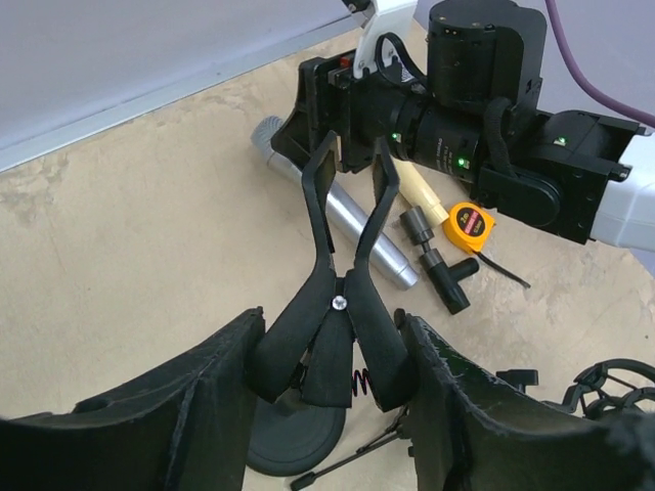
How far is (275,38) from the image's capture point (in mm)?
587

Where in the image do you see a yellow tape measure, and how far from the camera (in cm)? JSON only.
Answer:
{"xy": [471, 222], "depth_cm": 52.4}

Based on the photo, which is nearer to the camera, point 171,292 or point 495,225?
point 171,292

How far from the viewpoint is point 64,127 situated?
46.1cm

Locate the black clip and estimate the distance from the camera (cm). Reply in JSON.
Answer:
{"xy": [333, 348], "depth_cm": 12.1}

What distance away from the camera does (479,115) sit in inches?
10.96

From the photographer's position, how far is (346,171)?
37.3 cm

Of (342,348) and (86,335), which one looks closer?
(342,348)

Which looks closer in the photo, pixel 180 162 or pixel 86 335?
pixel 86 335

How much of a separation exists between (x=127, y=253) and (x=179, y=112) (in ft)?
0.57

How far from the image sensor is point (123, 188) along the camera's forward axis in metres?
0.45

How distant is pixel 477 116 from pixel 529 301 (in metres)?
0.33

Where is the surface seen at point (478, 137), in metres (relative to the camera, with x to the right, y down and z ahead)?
(0.101, -0.072, 0.286)

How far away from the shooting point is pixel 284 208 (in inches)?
19.18

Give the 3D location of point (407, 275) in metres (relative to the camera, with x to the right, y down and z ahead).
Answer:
(0.087, 0.033, 0.469)

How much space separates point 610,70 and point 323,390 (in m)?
0.61

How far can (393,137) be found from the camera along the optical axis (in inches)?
13.03

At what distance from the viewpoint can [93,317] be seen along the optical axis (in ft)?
1.30

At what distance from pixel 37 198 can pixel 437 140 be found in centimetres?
36.7
